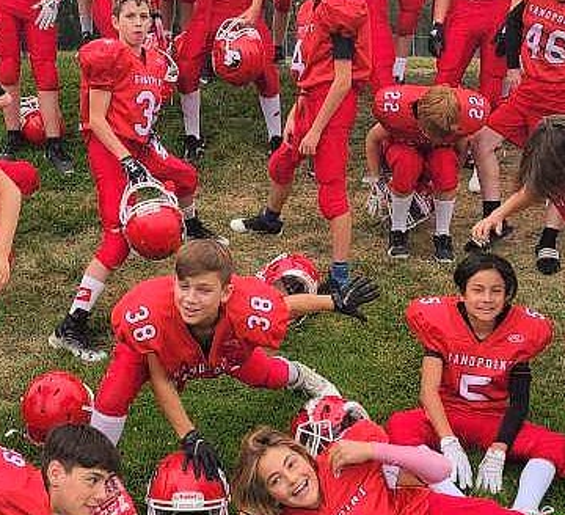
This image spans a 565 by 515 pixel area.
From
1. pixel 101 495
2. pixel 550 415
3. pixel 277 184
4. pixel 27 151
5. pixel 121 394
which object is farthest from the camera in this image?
pixel 27 151

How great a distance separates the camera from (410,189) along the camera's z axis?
21.8ft

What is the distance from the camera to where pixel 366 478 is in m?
3.66

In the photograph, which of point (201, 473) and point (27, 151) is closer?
point (201, 473)

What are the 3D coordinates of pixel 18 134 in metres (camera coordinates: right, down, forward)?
(-2.24, -1.04, 7.65)

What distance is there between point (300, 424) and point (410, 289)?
7.51 ft

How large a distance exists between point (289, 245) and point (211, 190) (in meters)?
1.17

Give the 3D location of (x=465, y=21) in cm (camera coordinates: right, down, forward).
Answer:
(144, -186, 730)

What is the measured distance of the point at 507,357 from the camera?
439 centimetres

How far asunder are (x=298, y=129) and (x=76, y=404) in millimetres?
2602

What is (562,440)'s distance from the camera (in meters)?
4.38

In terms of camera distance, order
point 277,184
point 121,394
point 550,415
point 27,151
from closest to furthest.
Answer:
point 121,394 → point 550,415 → point 277,184 → point 27,151

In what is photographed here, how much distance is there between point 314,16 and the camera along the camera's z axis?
595 cm

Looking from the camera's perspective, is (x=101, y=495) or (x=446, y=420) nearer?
(x=101, y=495)

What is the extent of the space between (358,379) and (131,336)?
1718mm

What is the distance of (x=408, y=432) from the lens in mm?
4456

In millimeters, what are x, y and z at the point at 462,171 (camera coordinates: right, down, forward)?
(1606, -770, 8335)

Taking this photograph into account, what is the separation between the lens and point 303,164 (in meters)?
8.16

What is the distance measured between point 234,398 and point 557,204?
6.45 ft

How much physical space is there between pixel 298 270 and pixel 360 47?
171 centimetres

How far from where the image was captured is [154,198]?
502 centimetres

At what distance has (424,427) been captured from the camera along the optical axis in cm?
449

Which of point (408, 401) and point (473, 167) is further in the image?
point (473, 167)
